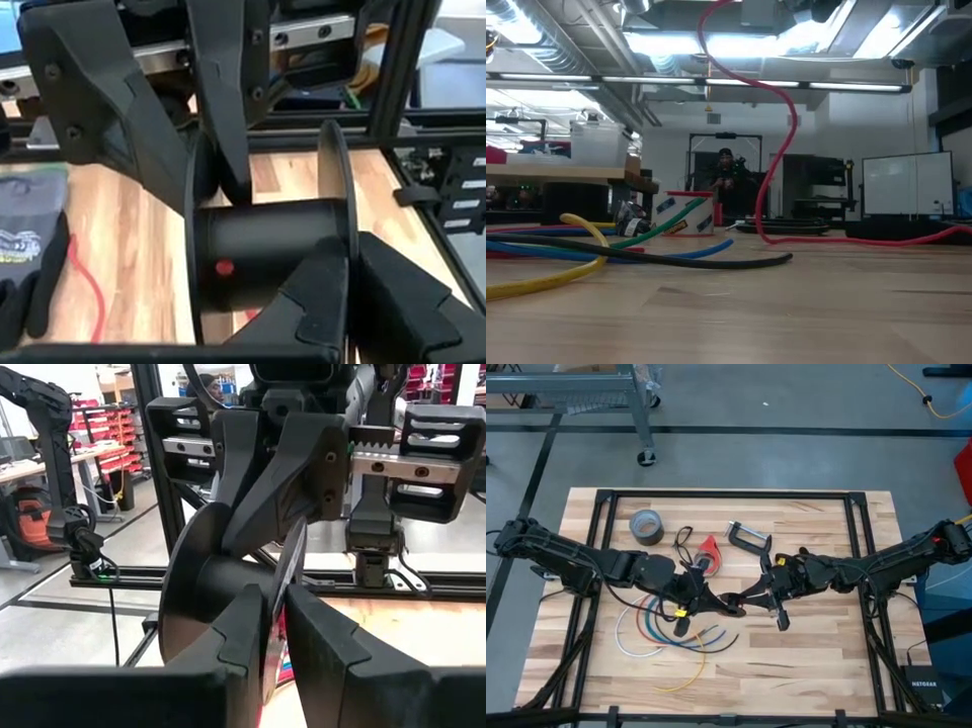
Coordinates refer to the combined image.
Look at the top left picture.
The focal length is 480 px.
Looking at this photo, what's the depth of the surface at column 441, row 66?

265.7 centimeters

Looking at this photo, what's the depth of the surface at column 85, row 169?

58.4 centimeters

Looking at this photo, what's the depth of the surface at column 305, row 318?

6.6 centimeters

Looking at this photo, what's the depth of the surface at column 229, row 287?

11.2 centimeters

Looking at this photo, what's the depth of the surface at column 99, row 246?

49.0 centimeters

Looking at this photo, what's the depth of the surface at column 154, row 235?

50.3 centimeters

